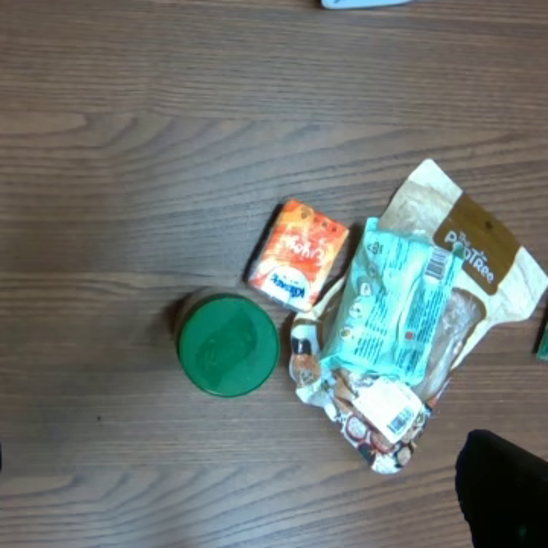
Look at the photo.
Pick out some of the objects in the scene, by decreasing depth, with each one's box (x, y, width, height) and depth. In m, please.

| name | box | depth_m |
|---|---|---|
| brown and white snack bag | [289, 160, 259, 313] | 0.401 |
| orange and white box | [247, 199, 102, 113] | 0.376 |
| light blue packet | [321, 218, 142, 167] | 0.371 |
| green lid jar | [177, 289, 103, 108] | 0.318 |

